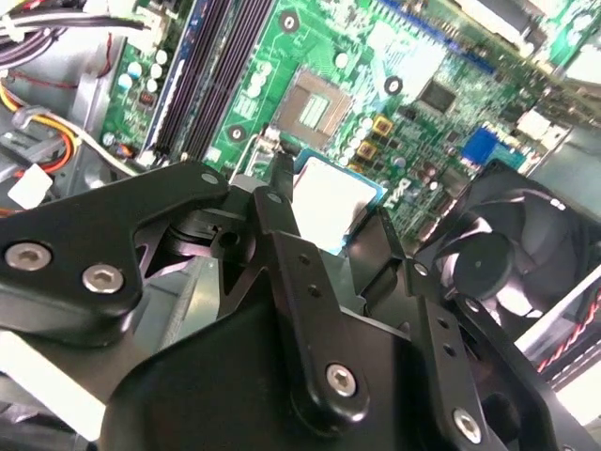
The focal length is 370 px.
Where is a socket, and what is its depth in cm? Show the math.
Location: (315, 104)
Endpoints: (298, 138), (327, 82)
Span in the image = √((327 - 298)² + (138 - 82)²) = 63 px
Real span ≈ 4.0 cm
Distance from the camera = focal length × real span / span in the image = 370 × 4.0 / 63 = 23.5 cm
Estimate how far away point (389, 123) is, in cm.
24.0
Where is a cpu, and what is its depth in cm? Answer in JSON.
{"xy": [331, 198], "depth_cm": 14.8}
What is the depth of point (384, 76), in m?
0.233
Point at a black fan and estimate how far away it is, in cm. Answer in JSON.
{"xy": [507, 254], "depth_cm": 17.4}
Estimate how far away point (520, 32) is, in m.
0.161
